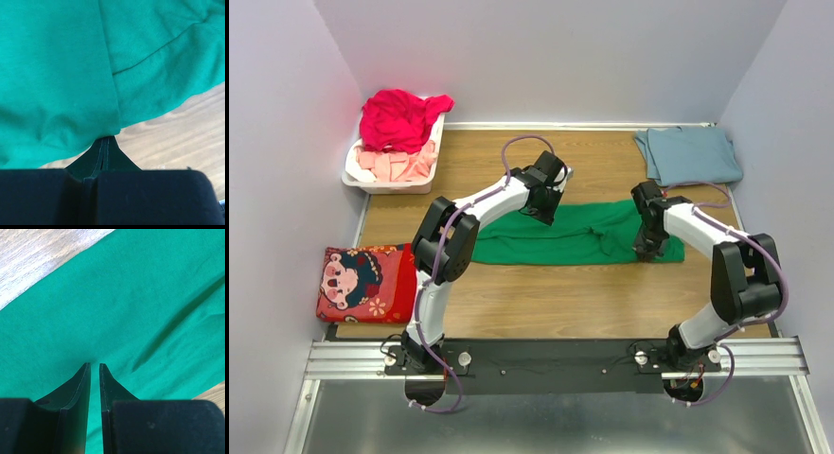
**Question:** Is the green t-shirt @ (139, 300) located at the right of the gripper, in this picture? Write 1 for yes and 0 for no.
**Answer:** 1

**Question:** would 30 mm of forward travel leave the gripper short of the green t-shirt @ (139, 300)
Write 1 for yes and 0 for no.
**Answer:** 1

